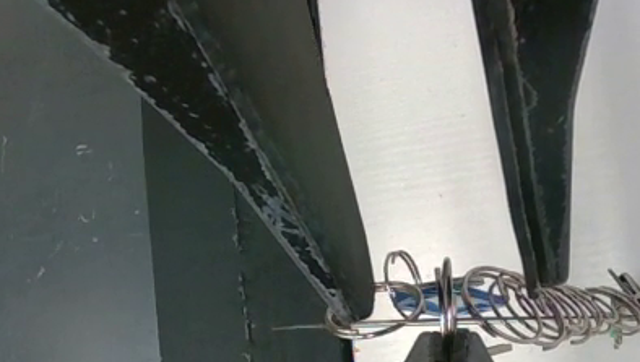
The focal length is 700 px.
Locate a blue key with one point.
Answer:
(416, 301)

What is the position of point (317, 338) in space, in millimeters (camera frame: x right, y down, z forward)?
(-1, 94, 417)

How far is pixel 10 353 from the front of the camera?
52.6 centimetres

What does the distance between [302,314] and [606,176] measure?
0.194 meters

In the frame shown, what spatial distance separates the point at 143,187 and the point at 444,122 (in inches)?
8.24

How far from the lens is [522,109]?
9.6 cm

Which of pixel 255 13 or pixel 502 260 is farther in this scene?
pixel 502 260

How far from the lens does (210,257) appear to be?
460 millimetres

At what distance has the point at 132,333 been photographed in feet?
1.576

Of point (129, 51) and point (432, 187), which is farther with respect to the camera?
point (432, 187)

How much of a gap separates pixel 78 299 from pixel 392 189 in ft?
0.776

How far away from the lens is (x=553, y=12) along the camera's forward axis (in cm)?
8.6

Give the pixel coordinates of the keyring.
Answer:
[579, 307]

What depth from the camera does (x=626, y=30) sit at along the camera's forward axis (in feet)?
1.180

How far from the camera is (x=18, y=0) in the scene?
56.9 centimetres

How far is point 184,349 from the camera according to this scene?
1.507 ft

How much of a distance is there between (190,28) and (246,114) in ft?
0.048

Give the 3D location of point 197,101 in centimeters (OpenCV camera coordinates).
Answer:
(-1.6, -1.0, 10.2)

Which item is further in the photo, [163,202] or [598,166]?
[163,202]
